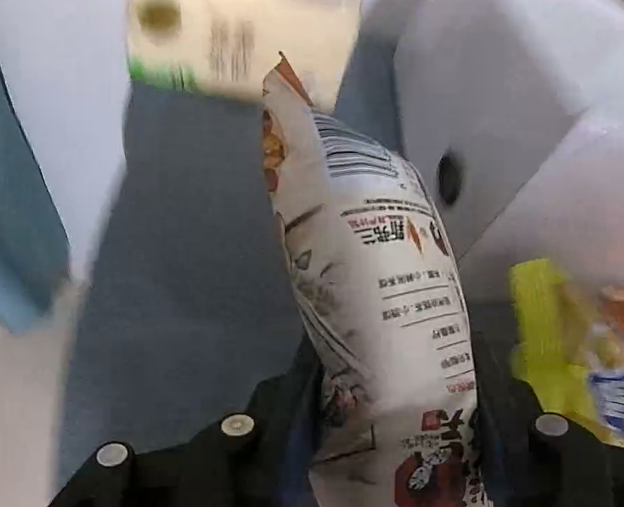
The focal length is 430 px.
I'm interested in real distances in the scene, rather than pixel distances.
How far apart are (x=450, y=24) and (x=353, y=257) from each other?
0.587ft

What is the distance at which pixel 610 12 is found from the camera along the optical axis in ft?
0.79

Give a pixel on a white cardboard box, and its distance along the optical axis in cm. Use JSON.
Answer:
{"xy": [545, 138], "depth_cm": 12.0}

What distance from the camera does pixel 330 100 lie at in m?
0.24

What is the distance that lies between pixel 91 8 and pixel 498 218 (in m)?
0.38

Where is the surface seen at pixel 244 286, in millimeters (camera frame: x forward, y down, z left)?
(186, 14, 30)

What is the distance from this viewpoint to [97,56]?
0.35 meters

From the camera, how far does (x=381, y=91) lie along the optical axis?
28.1 cm

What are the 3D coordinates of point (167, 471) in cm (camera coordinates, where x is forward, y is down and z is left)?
(7.6, 4.3, 3.0)

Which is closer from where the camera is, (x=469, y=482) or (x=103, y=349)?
(x=469, y=482)

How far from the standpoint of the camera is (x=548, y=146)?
119 millimetres

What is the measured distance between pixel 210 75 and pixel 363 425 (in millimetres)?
210

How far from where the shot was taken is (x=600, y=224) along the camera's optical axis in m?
0.15

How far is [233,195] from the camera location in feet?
0.69

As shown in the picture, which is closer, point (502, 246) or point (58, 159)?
point (502, 246)

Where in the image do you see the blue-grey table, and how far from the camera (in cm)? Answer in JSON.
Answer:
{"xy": [179, 251], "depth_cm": 18.8}

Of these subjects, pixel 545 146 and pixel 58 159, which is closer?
pixel 545 146

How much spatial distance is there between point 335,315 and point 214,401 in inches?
3.43

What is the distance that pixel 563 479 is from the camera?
5.6 centimetres
